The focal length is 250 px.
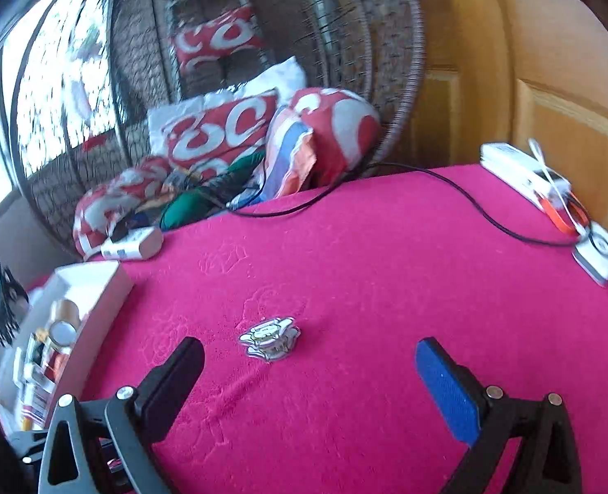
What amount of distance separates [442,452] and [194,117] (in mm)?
889

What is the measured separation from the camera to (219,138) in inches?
26.47

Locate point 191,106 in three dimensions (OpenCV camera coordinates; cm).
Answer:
(-39.5, -50.0, 73.1)

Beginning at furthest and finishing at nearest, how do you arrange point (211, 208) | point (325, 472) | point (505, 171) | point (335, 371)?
point (211, 208), point (505, 171), point (335, 371), point (325, 472)

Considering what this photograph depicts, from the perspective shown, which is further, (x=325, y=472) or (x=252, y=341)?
(x=252, y=341)

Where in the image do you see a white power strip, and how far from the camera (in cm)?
(517, 171), 24.4 cm

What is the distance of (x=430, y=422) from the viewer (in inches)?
4.31

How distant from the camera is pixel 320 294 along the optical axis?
0.210m

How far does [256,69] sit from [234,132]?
1.071 ft

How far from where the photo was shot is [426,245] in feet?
0.735

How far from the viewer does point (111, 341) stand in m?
0.211

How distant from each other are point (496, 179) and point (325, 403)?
0.372m

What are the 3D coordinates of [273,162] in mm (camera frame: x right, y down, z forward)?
(-55, -149, 427)

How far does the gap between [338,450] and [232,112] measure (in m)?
0.805

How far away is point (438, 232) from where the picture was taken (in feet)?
0.765

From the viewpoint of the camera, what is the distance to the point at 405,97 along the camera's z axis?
0.311 meters

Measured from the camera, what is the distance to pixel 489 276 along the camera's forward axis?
0.177 m

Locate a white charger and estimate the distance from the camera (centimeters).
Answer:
[134, 243], 31.1 centimeters

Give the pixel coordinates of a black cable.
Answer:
[451,183]

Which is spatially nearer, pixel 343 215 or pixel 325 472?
pixel 325 472
